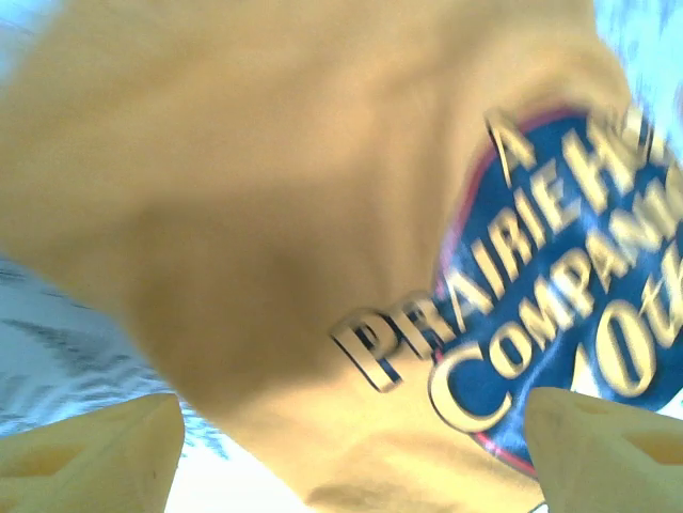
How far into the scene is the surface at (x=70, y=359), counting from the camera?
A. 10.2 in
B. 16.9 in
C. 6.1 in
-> C
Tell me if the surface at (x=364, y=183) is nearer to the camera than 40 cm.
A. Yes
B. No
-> A
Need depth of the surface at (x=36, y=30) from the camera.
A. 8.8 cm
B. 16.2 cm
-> B
